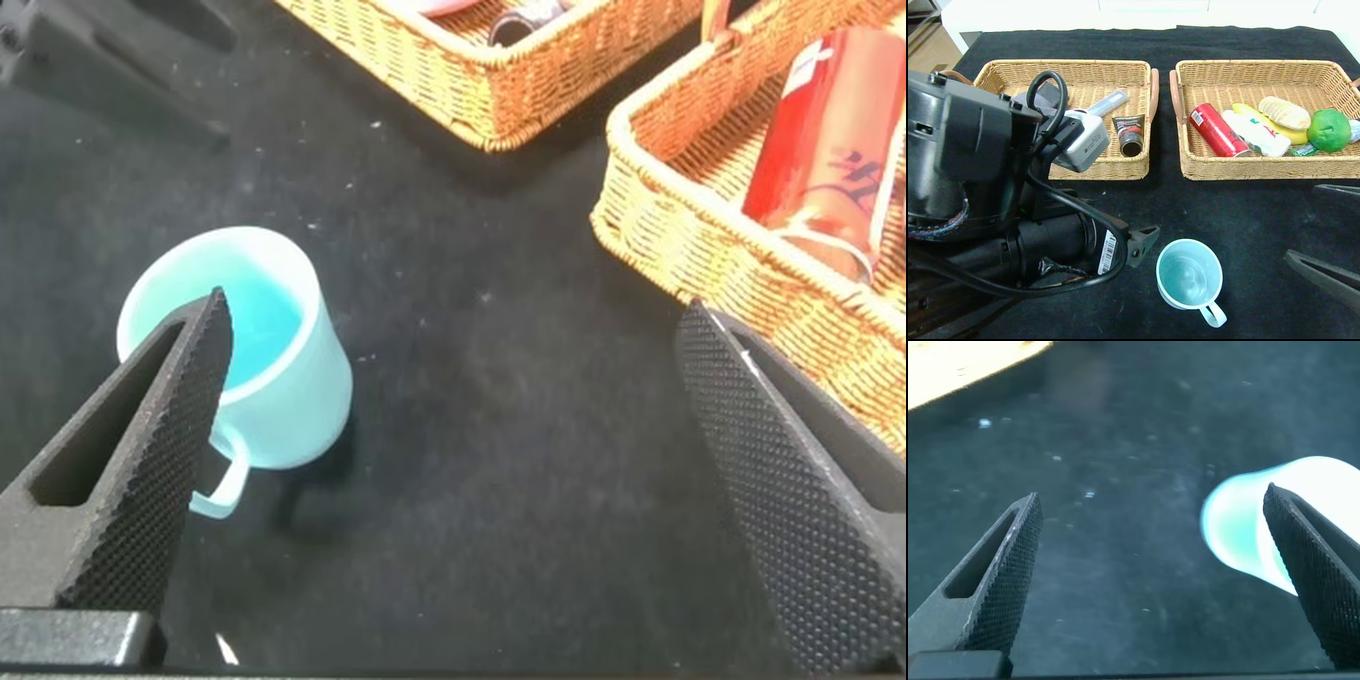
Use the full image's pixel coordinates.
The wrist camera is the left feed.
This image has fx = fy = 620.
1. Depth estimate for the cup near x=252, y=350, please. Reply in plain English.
29.1 centimeters, roughly.
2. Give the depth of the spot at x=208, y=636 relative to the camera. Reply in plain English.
Looks like 25.8 centimeters.
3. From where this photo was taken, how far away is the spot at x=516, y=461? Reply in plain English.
Maybe 28.5 centimeters.
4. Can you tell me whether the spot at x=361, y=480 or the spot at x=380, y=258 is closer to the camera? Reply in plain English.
The spot at x=361, y=480 sits closer.
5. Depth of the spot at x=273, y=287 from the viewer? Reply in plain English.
Around 26.5 centimeters.
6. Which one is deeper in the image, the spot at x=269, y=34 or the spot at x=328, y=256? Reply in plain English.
Farther: the spot at x=269, y=34
